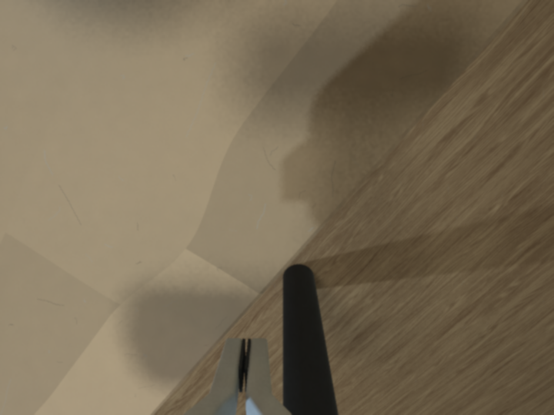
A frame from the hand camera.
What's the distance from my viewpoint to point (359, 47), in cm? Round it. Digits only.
9
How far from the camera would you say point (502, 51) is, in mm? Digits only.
699
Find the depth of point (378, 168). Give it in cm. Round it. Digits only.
79
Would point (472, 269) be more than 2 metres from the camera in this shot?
No.
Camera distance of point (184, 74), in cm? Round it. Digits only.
10
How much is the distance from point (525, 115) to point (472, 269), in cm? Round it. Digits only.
42
